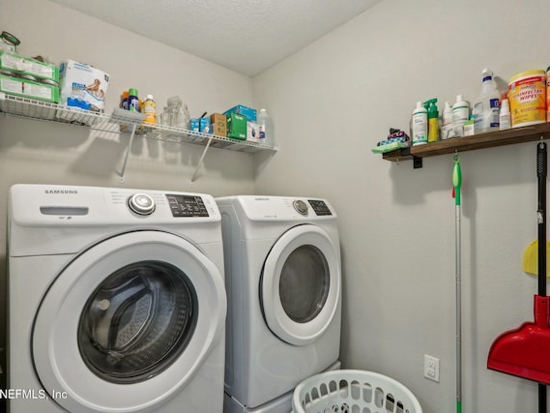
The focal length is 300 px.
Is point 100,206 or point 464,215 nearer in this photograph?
point 100,206

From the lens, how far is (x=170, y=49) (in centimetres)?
205

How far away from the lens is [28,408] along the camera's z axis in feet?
2.82

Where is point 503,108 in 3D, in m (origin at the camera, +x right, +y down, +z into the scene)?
(0.87, -0.38, 1.18)

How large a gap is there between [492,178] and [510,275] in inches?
15.6

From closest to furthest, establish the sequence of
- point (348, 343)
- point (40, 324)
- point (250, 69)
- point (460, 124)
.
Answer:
point (40, 324)
point (460, 124)
point (348, 343)
point (250, 69)

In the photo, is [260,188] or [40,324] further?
[260,188]

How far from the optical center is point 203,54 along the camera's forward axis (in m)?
2.16

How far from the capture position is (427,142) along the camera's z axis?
1.38 m

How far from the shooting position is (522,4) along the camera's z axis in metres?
1.20

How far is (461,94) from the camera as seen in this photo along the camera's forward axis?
1.36 meters

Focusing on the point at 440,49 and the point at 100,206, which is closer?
the point at 100,206

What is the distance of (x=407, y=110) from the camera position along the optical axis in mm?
1549

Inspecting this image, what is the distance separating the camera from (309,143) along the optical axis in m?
2.04

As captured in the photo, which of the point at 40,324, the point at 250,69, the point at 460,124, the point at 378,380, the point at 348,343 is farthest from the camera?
the point at 250,69

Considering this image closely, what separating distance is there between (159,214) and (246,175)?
1418 millimetres

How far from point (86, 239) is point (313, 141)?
1467 millimetres

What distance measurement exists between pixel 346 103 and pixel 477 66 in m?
0.67

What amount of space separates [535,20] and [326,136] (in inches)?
41.2

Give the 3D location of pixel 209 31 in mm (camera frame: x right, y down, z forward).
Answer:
(-412, -1093, 1880)

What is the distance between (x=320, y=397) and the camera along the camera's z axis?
1518mm

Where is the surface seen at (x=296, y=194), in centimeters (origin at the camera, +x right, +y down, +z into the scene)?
(15, -8, 214)

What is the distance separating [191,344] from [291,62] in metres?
1.93
